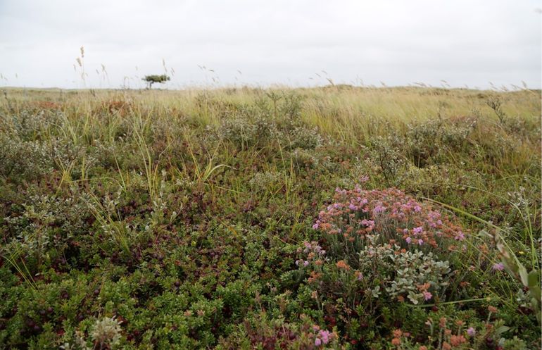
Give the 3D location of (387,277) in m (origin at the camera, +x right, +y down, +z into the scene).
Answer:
(0.88, 0.77, 2.75)

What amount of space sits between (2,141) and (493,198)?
6.06 meters

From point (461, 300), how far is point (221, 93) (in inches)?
392

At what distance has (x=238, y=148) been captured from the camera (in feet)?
19.1

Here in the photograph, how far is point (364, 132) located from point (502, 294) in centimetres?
443

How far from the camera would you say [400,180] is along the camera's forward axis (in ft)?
15.5

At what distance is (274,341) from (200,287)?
0.84 meters

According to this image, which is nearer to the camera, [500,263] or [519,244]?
[500,263]

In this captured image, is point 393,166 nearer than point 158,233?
No

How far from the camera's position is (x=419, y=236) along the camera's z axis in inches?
120

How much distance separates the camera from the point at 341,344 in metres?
2.45

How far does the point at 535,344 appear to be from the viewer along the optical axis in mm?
2234

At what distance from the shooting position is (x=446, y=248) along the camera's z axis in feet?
10.2

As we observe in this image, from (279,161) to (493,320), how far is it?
11.5ft

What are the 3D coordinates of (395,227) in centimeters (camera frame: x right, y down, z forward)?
(108, 45, 316)

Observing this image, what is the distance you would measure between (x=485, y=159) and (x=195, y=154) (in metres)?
4.70

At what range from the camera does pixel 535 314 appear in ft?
7.28

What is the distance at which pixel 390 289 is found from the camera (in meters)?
2.55

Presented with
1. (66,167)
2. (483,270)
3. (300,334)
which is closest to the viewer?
(300,334)

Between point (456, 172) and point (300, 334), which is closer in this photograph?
point (300, 334)

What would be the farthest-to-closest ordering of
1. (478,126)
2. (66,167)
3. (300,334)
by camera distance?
(478,126) → (66,167) → (300,334)

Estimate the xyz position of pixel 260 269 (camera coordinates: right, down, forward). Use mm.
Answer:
(-97, 835, 3238)

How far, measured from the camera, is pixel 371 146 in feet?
20.1
